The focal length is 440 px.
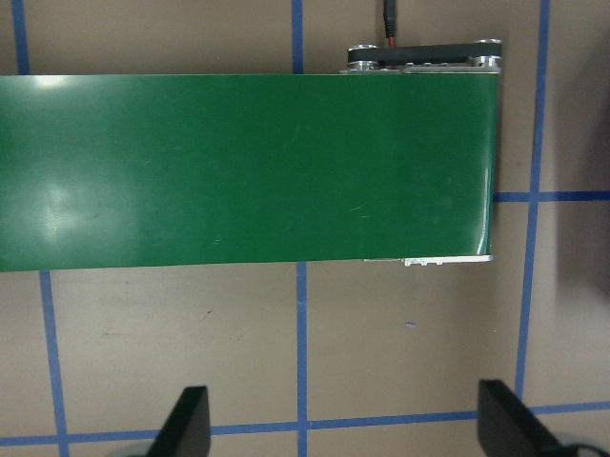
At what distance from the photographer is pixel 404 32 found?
41.0 cm

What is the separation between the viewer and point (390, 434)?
477mm

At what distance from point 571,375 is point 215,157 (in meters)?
0.45

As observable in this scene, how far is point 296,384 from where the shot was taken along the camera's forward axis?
1.499ft

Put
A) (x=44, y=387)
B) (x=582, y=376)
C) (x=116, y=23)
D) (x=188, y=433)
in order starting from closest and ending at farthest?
(x=188, y=433)
(x=116, y=23)
(x=44, y=387)
(x=582, y=376)

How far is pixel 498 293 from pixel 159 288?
34.6 centimetres

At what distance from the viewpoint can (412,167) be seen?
0.36m

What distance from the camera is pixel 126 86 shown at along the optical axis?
331mm

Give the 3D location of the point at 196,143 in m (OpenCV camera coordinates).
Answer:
(-0.087, -0.066, 0.343)

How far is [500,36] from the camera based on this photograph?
0.42m

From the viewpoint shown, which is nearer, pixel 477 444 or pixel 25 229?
pixel 25 229

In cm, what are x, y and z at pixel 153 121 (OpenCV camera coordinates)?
(-11.9, -8.2, 33.7)

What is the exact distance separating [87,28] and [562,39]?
1.448ft

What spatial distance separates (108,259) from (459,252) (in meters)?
0.29

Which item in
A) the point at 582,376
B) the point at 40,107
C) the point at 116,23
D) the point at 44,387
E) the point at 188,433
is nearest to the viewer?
the point at 188,433

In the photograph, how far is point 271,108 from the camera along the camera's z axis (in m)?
0.34

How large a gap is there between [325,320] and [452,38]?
0.30 m

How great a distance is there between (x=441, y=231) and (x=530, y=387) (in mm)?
243

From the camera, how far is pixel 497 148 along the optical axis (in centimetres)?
43.6

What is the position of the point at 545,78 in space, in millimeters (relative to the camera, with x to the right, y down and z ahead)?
(231, -146, 429)

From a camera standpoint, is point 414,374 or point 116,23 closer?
point 116,23

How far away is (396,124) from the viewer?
1.165 feet

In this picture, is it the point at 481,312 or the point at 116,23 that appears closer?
the point at 116,23
